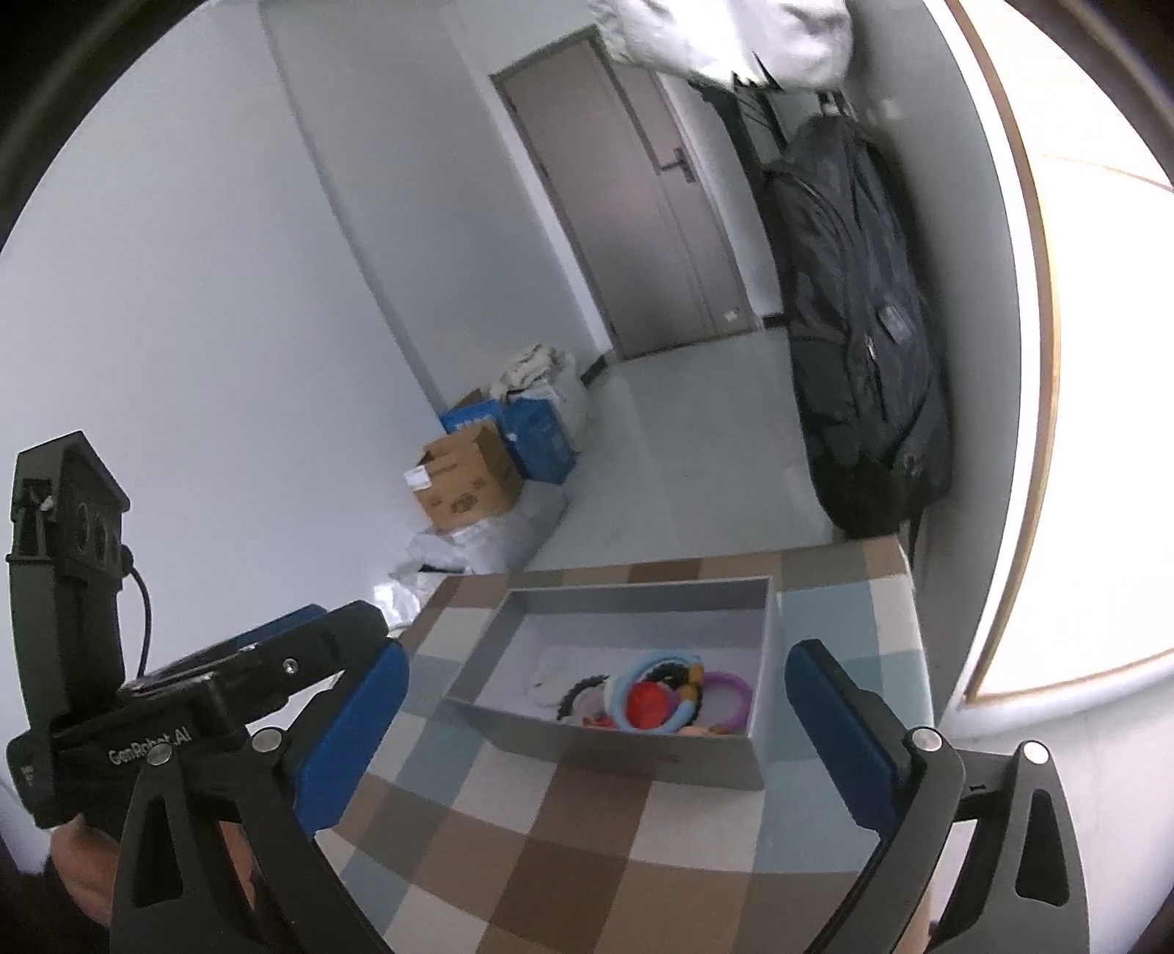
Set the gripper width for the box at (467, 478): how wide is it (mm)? 296 mm wide.
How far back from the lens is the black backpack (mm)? It's about 353 mm away.
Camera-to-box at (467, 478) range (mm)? The camera is 1192 mm from the box at (467, 478).
